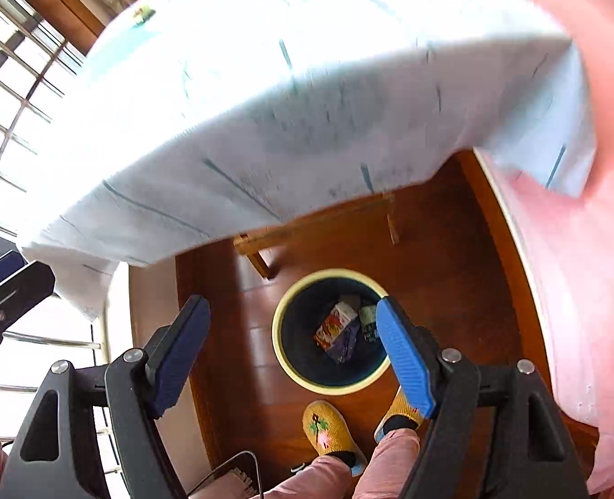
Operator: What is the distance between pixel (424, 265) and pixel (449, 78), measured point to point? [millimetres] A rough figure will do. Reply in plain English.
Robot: The vector from pixel (424, 265) to pixel (449, 78) has a length of 635 millimeters.
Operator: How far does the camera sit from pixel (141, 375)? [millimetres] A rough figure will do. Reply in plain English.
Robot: From the viewpoint of this photo, pixel (141, 375) is 69 millimeters away.
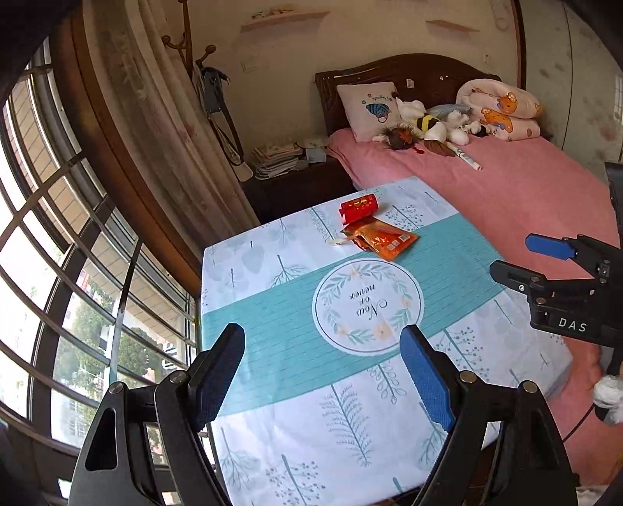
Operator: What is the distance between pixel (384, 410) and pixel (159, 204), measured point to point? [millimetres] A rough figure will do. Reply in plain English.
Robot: The vector from pixel (384, 410) to pixel (159, 204) has a length of 900 millimeters.
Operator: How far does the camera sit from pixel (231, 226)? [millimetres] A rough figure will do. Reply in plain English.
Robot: From the viewpoint of this photo, pixel (231, 226) is 1052 millimeters away.
